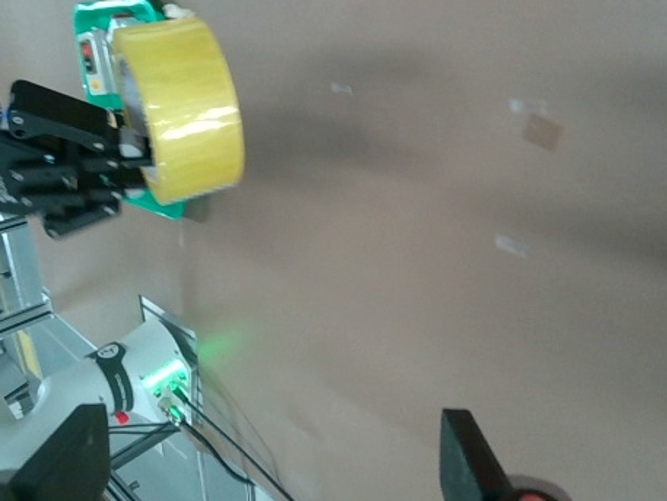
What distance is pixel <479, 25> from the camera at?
Roughly 48.1 centimeters from the viewpoint.

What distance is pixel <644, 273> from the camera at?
Roughly 46.2 centimeters from the viewpoint.

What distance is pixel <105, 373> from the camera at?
Roughly 101.2 centimeters from the viewpoint.

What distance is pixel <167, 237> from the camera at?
Roughly 99.4 centimeters from the viewpoint.

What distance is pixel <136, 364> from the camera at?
Roughly 104.3 centimeters from the viewpoint.

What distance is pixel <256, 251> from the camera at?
Roughly 82.4 centimeters from the viewpoint.

